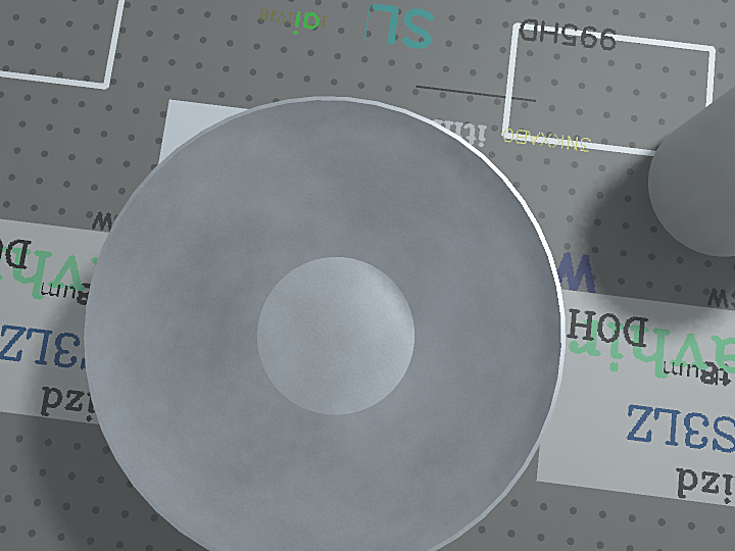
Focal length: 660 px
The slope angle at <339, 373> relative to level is 0 deg.
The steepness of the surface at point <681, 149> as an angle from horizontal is 90 deg.
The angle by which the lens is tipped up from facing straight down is 7 deg.
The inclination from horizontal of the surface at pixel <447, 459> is 61 deg.
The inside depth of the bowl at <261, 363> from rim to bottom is 3.0 inches.
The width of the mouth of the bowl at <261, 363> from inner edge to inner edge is 6.0 inches.
